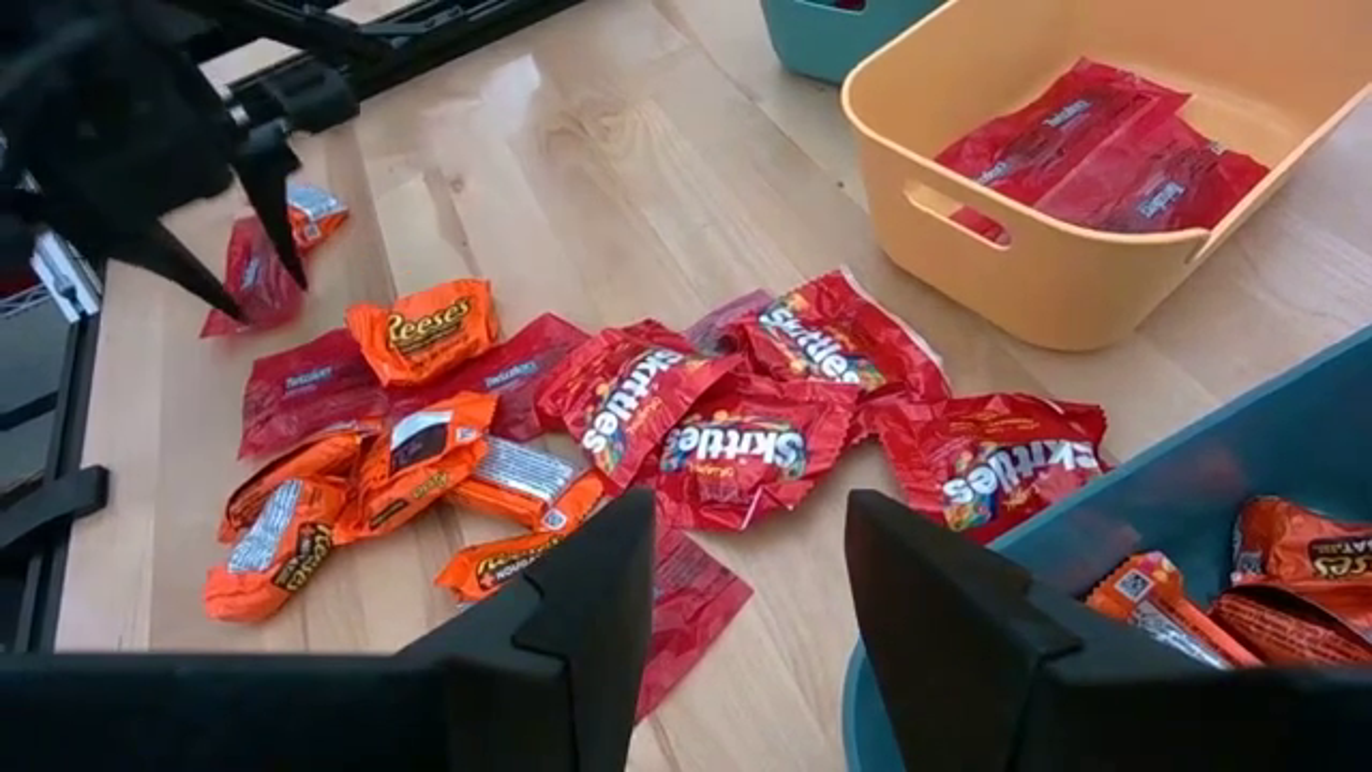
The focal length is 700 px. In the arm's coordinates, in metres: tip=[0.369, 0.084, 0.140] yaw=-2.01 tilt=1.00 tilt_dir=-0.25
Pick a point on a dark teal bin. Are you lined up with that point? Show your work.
Dark teal bin: at (1283, 442)
Spot straight below the gripper: (845, 700)
Error right in the image ≈ 0.135 m
Error up in the image ≈ 0.056 m
Image right, in the arm's axes = (cos(yaw), sin(yaw)) = (cos(-2.01), sin(-2.01)) = (-0.425, -0.905)
Image up, in the arm's axes = (-sin(yaw), cos(yaw)) = (0.905, -0.425)
Move = error right × image right + error up × image up = 0.135 × (-0.425, -0.905) + 0.056 × (0.905, -0.425) = (-0.007, -0.146) m
Goal = tip + move = (0.369, 0.084) + (-0.007, -0.146) = (0.362, -0.062) m
Distance to move = √((-0.007)² + (-0.146)²) = 0.146 m
Lined up (within 0.02 m)? 0.146 ≥ 0.02, so no
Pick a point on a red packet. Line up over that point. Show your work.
Red packet: at (311, 389)
Spot straight below the gripper: (845, 700)
Error right in the image ≈ -0.241 m
Error up in the image ≈ 0.151 m
Image right, in the arm's axes = (cos(yaw), sin(yaw)) = (cos(-2.01), sin(-2.01)) = (-0.425, -0.905)
Image up, in the arm's axes = (-sin(yaw), cos(yaw)) = (0.905, -0.425)
Move = error right × image right + error up × image up = -0.241 × (-0.425, -0.905) + 0.151 × (0.905, -0.425) = (0.239, 0.154) m
Goal = tip + move = (0.369, 0.084) + (0.239, 0.154) = (0.608, 0.238) m
Distance to move = √(0.239² + 0.154²) = 0.284 m
Lined up to begin with (within 0.02 m)? 0.284 ≥ 0.02, so no
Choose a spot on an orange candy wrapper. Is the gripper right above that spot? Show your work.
Orange candy wrapper: at (421, 335)
Spot straight below the gripper: (845, 700)
Error right in the image ≈ -0.181 m
Error up in the image ≈ 0.169 m
Image right, in the arm's axes = (cos(yaw), sin(yaw)) = (cos(-2.01), sin(-2.01)) = (-0.425, -0.905)
Image up, in the arm's axes = (-sin(yaw), cos(yaw)) = (0.905, -0.425)
Move = error right × image right + error up × image up = -0.181 × (-0.425, -0.905) + 0.169 × (0.905, -0.425) = (0.230, 0.092) m
Goal = tip + move = (0.369, 0.084) + (0.230, 0.092) = (0.599, 0.176) m
Distance to move = √(0.230² + 0.092²) = 0.248 m
Lined up (within 0.02 m)? 0.248 ≥ 0.02, so no
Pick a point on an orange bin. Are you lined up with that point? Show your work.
Orange bin: at (1270, 56)
Spot straight below the gripper: (845, 700)
Error right in the image ≈ 0.219 m
Error up in the image ≈ 0.253 m
Image right, in the arm's axes = (cos(yaw), sin(yaw)) = (cos(-2.01), sin(-2.01)) = (-0.425, -0.905)
Image up, in the arm's axes = (-sin(yaw), cos(yaw)) = (0.905, -0.425)
Move = error right × image right + error up × image up = 0.219 × (-0.425, -0.905) + 0.253 × (0.905, -0.425) = (0.136, -0.306) m
Goal = tip + move = (0.369, 0.084) + (0.136, -0.306) = (0.505, -0.222) m
Distance to move = √(0.136² + (-0.306)²) = 0.335 m
Lined up (within 0.02 m)? 0.335 ≥ 0.02, so no
